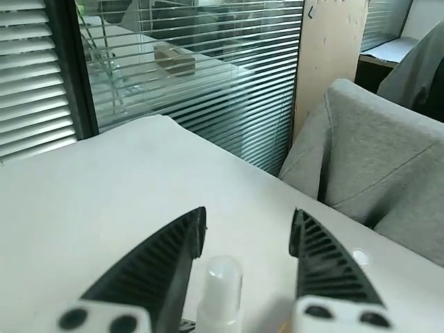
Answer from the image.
Depth to the spot at (x=22, y=248), please. (in cm) No need to be exact. -> approx. 42 centimeters
Now determine: the spot at (x=251, y=81) or the spot at (x=76, y=90), which is farther from the camera? -> the spot at (x=251, y=81)
From where the camera stands, is the spot at (x=431, y=246) or the spot at (x=127, y=295) closer? -> the spot at (x=127, y=295)
the depth at the spot at (x=329, y=283), in cm? No need to be exact. -> approx. 9 centimeters
What's the straight distance from the spot at (x=76, y=90) over to the spot at (x=329, y=283), in cm? No need to be exact. -> approx. 64 centimeters
what depth is the spot at (x=120, y=22) at
(in cm) No need to be exact. -> approx. 64 centimeters
